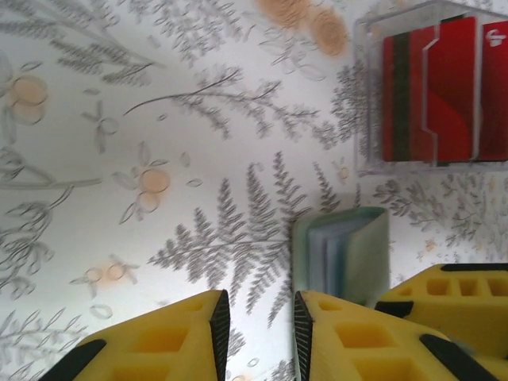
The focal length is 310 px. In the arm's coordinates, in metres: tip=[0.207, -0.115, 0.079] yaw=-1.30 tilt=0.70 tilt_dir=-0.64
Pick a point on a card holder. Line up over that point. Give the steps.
Card holder: at (341, 254)
Where the gripper would land: (183, 257)
Gap right in the image ≈ 0.075 m
Gap up in the image ≈ -0.003 m
Image right, in the arm's axes = (cos(yaw), sin(yaw)) = (cos(-1.30), sin(-1.30)) = (0.267, -0.964)
Image up, in the arm's axes = (-sin(yaw), cos(yaw)) = (0.964, 0.267)
Move = gap right × image right + gap up × image up = 0.075 × (0.267, -0.964) + (-0.003) × (0.964, 0.267) = (0.017, -0.073) m
New position = tip + move = (0.207, -0.115) + (0.017, -0.073) = (0.224, -0.188) m
Distance to move = √(0.017² + (-0.073)²) = 0.075 m
Lined up before moving (within 0.02 m)? 0.075 ≥ 0.02, so no
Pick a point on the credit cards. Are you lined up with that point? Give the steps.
Credit cards: at (444, 87)
Where the gripper would land: (183, 257)
Gap right in the image ≈ 0.157 m
Gap up in the image ≈ 0.093 m
Image right, in the arm's axes = (cos(yaw), sin(yaw)) = (cos(-1.30), sin(-1.30)) = (0.267, -0.964)
Image up, in the arm's axes = (-sin(yaw), cos(yaw)) = (0.964, 0.267)
Move = gap right × image right + gap up × image up = 0.157 × (0.267, -0.964) + 0.093 × (0.964, 0.267) = (0.132, -0.127) m
New position = tip + move = (0.207, -0.115) + (0.132, -0.127) = (0.339, -0.242) m
Distance to move = √(0.132² + (-0.127)²) = 0.183 m
Lined up (within 0.02 m)? 0.183 ≥ 0.02, so no
